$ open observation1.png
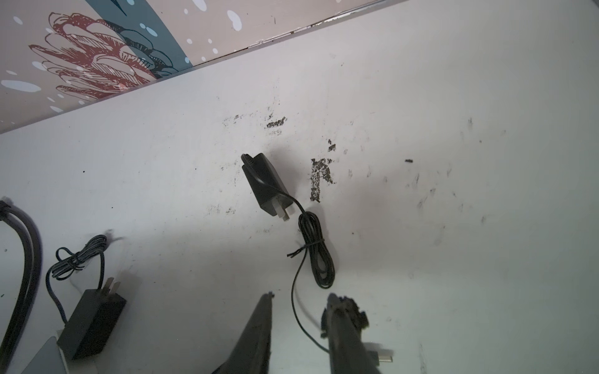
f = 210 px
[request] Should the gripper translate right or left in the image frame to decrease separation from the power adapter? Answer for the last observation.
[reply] left
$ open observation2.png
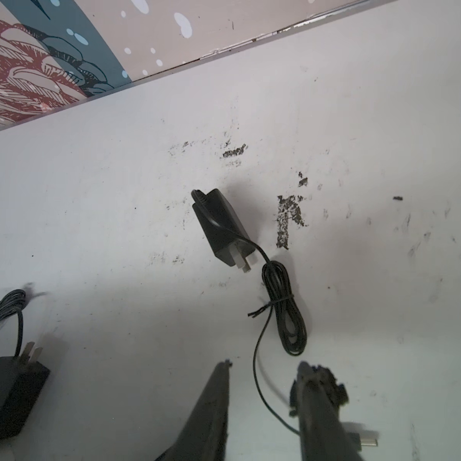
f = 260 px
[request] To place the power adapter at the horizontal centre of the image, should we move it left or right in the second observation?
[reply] right
